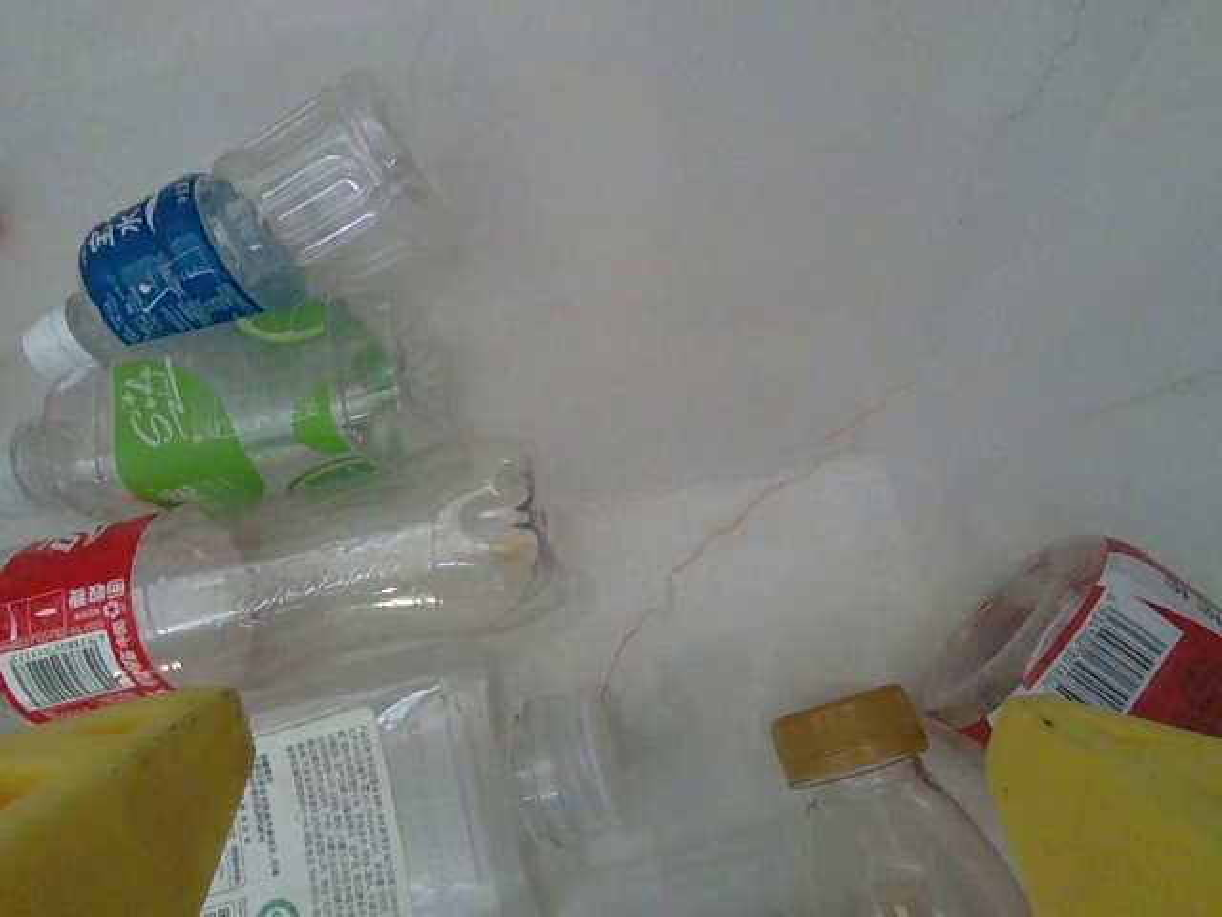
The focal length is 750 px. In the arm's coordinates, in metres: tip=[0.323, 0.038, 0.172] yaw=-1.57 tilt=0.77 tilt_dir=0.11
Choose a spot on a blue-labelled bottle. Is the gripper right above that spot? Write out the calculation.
Blue-labelled bottle: at (312, 209)
Where the gripper would land: (666, 704)
Offset right in the picture: about -0.111 m
Offset up in the picture: about 0.154 m
Picture right, in the arm's axes = (cos(yaw), sin(yaw)) = (cos(-1.57), sin(-1.57)) = (0.001, -1.000)
Picture up, in the arm's axes = (-sin(yaw), cos(yaw)) = (1.000, 0.001)
Move = offset right * picture right + offset up * picture up = -0.111 * (0.001, -1.000) + 0.154 * (1.000, 0.001) = (0.154, 0.111) m
Target = tip + move = (0.323, 0.038) + (0.154, 0.111) = (0.477, 0.149) m
Length of the move = sqrt(0.154^2 + 0.111^2) = 0.190 m
Lined up (within 0.02 m)? 0.190 >= 0.02, so no
